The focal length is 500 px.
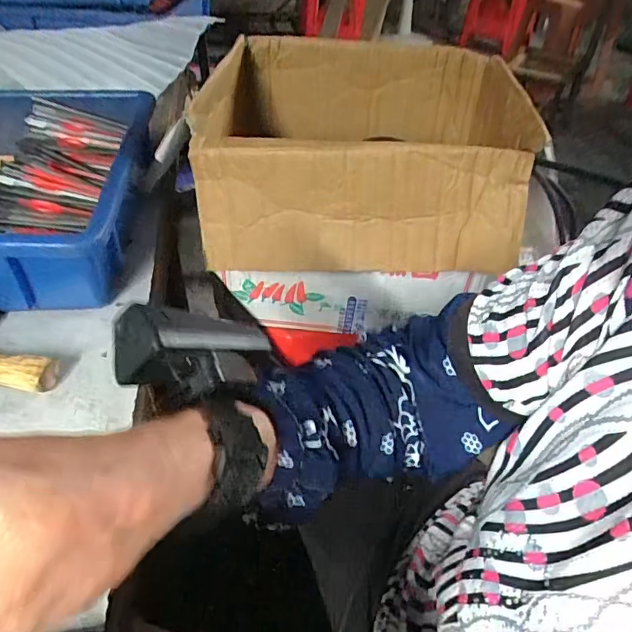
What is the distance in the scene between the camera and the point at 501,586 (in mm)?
226

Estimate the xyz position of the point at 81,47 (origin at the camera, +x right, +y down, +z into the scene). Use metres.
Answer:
(-0.295, -0.338, 0.633)

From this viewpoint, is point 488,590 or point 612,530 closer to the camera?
point 612,530

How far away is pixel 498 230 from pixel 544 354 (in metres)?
0.210

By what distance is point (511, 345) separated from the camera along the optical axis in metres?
0.255

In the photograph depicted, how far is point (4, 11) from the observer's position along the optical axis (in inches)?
29.50

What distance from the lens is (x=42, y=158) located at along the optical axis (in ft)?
1.583

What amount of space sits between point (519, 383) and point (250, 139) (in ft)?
0.959

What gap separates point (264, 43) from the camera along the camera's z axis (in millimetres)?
595

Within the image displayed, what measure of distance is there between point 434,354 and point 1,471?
0.225 meters

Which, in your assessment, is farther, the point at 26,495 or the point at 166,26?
the point at 166,26

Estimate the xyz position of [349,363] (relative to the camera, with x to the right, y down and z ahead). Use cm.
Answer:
(2.0, 2.8, 29.4)

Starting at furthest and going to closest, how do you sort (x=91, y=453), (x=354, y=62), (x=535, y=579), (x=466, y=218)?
(x=354, y=62) → (x=466, y=218) → (x=535, y=579) → (x=91, y=453)

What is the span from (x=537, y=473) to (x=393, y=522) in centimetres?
18.7

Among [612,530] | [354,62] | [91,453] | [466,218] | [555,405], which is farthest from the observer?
[354,62]

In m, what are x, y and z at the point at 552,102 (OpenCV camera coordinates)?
(1.078, -0.973, 2.294)

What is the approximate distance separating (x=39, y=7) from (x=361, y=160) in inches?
25.26

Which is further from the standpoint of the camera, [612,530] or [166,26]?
[166,26]

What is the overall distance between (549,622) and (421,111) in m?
0.571

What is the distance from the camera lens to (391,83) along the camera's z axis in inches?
24.51

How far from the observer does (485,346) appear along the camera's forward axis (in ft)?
0.872

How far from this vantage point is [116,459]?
0.160 m

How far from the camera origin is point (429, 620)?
288 mm
